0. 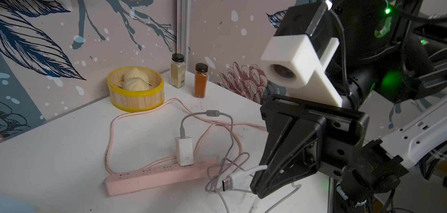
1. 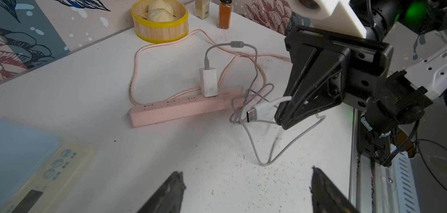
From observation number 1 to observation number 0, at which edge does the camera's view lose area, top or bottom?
bottom

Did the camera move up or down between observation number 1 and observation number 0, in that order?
up

